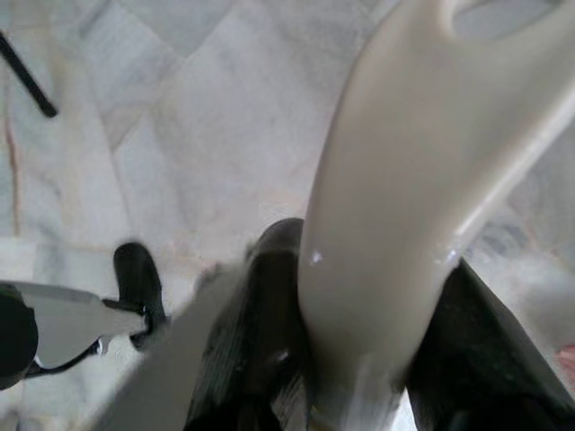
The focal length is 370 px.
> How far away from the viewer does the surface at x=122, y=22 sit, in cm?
The camera is 68.5 cm from the surface at x=122, y=22.
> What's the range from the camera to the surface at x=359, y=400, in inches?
Depth: 2.5 in.
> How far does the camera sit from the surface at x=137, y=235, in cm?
It's 67.7 cm away.
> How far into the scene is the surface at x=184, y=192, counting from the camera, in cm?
About 67.1 cm from the camera.
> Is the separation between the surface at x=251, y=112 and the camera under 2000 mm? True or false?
true
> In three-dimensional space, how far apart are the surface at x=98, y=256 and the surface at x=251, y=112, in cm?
My estimate is 39.1 cm.
